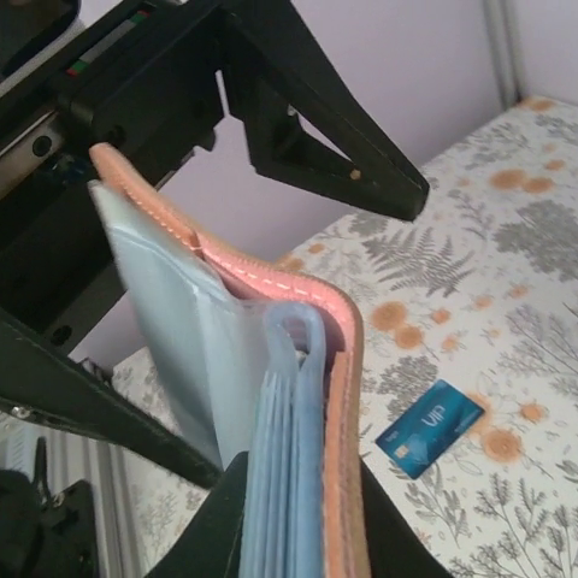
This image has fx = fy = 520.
Judging by the image, how wide do you think the blue card is, in centimeters? 4.7
wondering how long the blue card is
[centimeters] 8.5
Range to the blue card, in centimeters? 45.3
